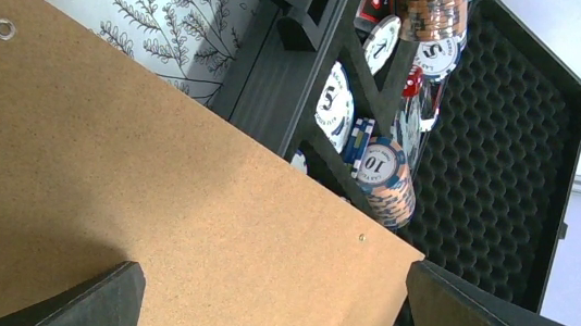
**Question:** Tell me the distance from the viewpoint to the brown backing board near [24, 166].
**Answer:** around 12.0 cm

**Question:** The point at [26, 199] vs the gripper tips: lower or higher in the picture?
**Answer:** higher

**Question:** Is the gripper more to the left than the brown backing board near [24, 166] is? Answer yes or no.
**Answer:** no

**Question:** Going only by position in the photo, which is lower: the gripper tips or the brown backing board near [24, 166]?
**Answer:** the gripper tips

